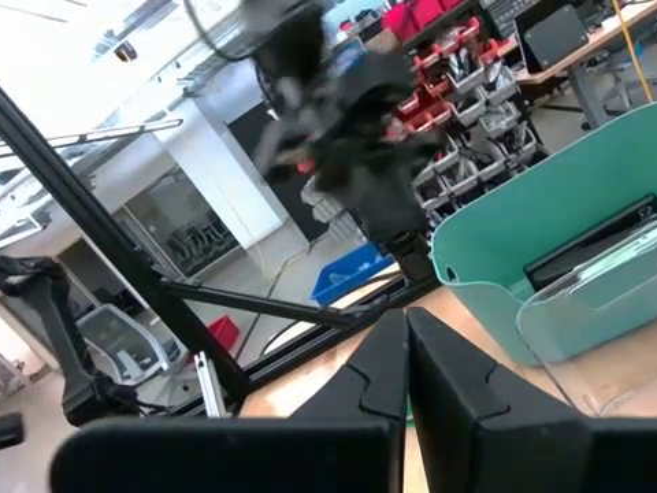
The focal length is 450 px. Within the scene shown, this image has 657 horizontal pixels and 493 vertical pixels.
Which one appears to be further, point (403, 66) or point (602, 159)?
point (602, 159)

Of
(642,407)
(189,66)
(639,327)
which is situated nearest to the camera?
(642,407)

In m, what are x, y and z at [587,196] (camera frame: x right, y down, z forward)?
(0.285, -0.055, 0.462)

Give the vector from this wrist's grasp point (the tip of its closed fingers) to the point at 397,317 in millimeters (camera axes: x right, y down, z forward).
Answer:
(-3, -3, -11)

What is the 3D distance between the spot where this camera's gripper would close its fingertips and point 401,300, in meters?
0.566

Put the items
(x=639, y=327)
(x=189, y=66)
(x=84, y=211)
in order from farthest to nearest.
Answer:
(x=189, y=66), (x=84, y=211), (x=639, y=327)

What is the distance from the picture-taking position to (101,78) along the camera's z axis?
4.249 metres

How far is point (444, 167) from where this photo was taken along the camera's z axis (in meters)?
2.159

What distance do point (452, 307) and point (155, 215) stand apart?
16.683 ft

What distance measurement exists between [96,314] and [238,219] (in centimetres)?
212.9

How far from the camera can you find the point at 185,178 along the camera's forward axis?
5104 mm

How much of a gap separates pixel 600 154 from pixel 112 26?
4482mm

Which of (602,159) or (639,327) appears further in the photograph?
(602,159)

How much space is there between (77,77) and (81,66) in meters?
0.112

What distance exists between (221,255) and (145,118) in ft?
5.551

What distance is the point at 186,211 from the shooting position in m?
5.174

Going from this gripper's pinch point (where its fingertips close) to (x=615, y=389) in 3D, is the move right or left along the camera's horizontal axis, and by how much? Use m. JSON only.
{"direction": "right", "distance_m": 0.204}

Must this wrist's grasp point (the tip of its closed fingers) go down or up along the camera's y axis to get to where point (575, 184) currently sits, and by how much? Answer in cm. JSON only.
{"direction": "up", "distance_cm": 8.7}

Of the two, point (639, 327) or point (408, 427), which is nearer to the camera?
point (639, 327)

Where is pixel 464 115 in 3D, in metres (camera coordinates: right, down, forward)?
(0.654, -0.626, 2.070)

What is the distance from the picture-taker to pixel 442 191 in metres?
2.169

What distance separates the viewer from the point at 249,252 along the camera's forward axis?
5261 mm

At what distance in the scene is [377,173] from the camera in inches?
14.82

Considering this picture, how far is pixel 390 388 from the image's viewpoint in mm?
65

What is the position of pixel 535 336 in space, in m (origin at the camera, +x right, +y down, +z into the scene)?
(0.168, 0.073, 0.345)

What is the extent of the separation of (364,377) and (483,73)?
7.244ft

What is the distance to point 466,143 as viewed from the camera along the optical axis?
2.162 metres
